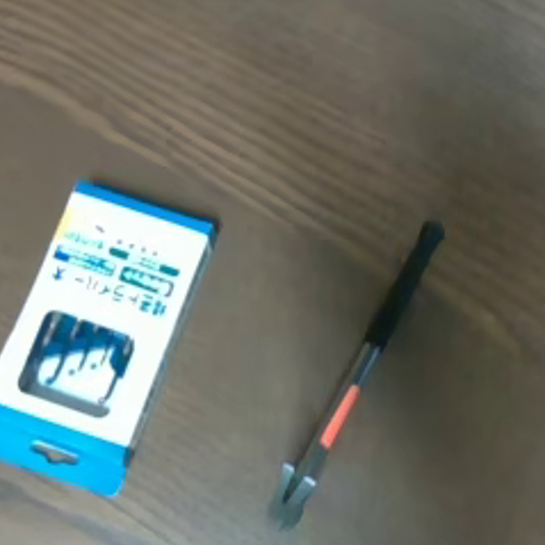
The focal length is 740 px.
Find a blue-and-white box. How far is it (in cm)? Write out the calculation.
Position in the image: (76, 377)
Endpoints: (40, 472), (143, 202)
Span in pixels = √((143 − 40)² + (472 − 202)²) = 289 px
Real span ≈ 15.1 cm
Depth = focal length × real span / span in pixels = 740 × 15.1 / 289 = 38.7 cm
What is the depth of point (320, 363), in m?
0.402
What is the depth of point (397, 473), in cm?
39.2
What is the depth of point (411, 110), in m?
0.438
